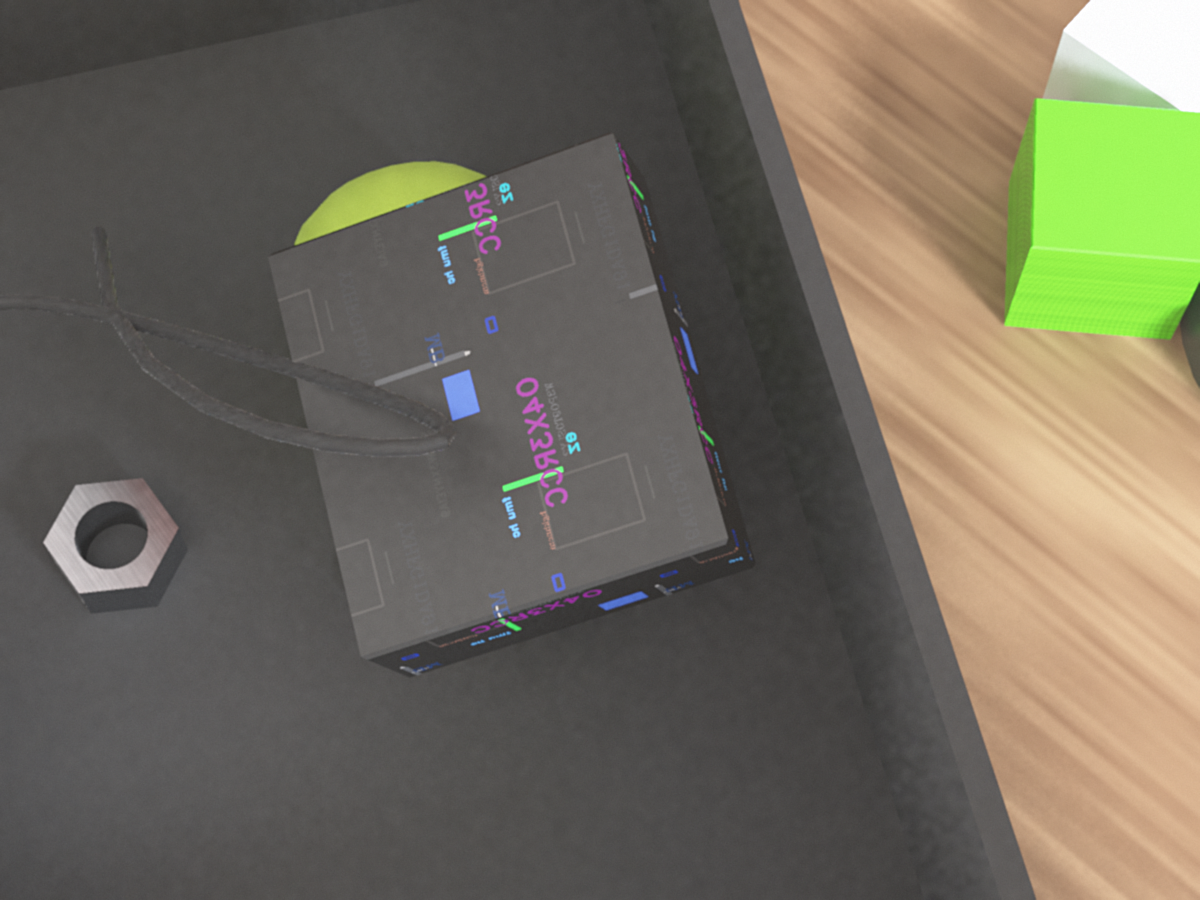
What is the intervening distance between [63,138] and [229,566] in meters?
0.12

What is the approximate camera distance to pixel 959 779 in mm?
447

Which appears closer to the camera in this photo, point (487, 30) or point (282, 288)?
point (282, 288)

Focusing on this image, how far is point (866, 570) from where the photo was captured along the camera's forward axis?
0.49 metres

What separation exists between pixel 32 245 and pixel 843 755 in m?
0.23

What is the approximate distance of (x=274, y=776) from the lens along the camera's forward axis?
1.705 feet

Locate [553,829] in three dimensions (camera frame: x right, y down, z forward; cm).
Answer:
(-1.0, 8.2, 51.5)

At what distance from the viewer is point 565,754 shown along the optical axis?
1.711ft

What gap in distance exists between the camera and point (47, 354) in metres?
0.56

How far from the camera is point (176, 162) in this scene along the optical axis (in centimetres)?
58.1

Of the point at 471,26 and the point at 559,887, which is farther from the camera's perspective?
the point at 471,26

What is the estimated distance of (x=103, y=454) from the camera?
0.55 meters

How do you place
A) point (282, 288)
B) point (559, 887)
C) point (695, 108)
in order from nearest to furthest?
point (282, 288)
point (559, 887)
point (695, 108)

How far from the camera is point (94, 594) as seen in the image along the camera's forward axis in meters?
0.52

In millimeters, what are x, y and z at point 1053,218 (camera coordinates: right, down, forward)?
(101, -52, 534)

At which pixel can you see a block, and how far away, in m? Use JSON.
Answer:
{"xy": [1104, 219], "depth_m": 0.533}

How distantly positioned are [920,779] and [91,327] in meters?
0.22

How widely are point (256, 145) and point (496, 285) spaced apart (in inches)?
5.47
